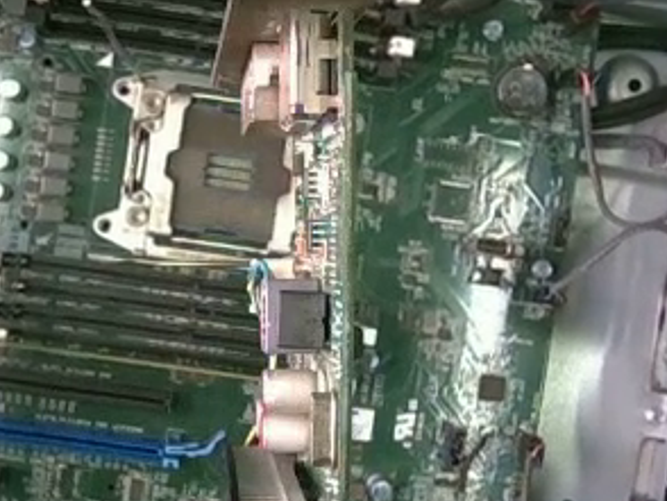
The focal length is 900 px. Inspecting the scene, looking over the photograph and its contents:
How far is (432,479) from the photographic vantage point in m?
0.375

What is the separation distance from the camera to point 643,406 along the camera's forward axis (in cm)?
40.4

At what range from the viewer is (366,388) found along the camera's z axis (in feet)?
1.215

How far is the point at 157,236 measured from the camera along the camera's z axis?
354 millimetres

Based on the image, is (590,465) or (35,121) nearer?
(35,121)

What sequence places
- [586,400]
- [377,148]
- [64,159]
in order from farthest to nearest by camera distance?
[586,400] > [377,148] > [64,159]

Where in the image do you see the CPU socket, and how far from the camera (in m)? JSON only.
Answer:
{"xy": [189, 166], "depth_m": 0.357}

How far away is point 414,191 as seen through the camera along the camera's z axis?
374 mm

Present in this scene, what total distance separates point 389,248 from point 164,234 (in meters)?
0.092

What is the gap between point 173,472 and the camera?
0.358 m

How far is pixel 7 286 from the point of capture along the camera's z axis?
336 mm

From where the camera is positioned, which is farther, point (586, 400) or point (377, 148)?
point (586, 400)

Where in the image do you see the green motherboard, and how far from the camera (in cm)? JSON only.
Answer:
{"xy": [470, 232], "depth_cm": 37.7}

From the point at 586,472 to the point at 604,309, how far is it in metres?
0.072

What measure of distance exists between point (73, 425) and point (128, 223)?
0.279 feet

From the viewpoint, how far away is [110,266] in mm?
352

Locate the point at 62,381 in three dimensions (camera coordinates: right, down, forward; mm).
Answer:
(-109, 53, 348)

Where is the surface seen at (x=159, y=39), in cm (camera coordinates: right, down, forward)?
(-7.0, -8.5, 35.7)

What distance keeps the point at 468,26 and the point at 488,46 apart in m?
0.012

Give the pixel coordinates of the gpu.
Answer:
(302, 343)
